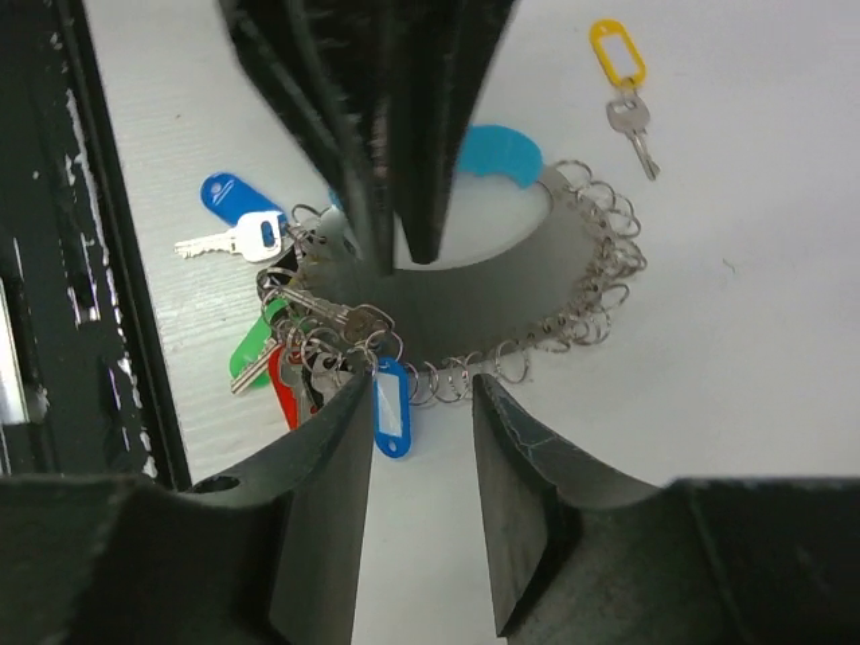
If the next step is grabbing the yellow tag at pixel column 616, row 53, which way, right or left in the camera image, should the gripper head? Answer: Right.
Would it be false to say the blue key tag at pixel column 393, row 426 is to the left of the yellow tag at pixel column 616, row 53 from the camera's view? Answer: No.
Suppose the photo is turned upside down. Does the yellow tag at pixel column 616, row 53 end up nearer the bottom than the blue key tag at pixel column 393, row 426? Answer: Yes.
